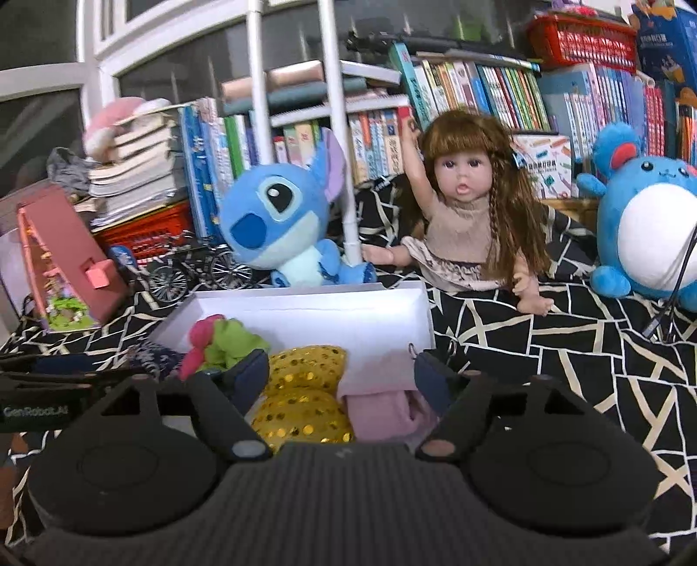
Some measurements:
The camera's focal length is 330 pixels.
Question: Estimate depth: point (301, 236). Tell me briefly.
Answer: I'd estimate 36.7 cm.

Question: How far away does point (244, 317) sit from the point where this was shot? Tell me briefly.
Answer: Depth: 38.8 cm.

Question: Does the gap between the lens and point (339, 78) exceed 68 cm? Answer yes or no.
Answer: No

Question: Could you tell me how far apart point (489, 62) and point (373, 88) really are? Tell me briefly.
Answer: Roughly 20.1 cm.

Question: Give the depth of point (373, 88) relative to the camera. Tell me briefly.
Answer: Close to 41.1 cm.

